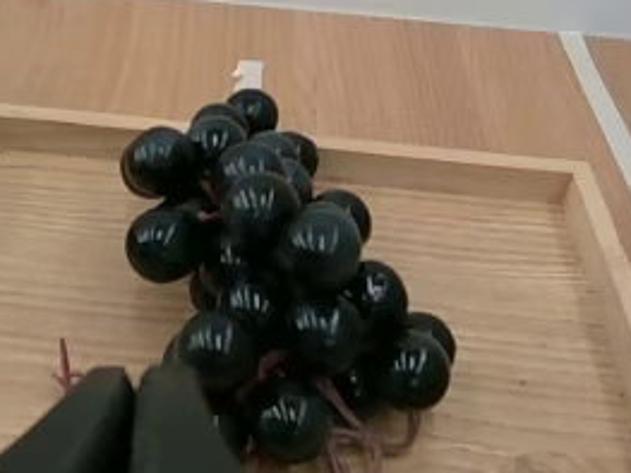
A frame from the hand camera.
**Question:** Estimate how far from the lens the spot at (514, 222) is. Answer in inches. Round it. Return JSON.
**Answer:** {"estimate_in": 14}

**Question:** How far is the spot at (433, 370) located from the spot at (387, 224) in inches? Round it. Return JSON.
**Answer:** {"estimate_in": 4}

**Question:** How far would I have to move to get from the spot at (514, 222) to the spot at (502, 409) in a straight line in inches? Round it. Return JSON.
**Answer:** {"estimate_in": 4}

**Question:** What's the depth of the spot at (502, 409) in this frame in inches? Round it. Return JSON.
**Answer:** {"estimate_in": 11}

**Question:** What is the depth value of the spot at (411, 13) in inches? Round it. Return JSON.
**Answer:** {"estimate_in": 19}

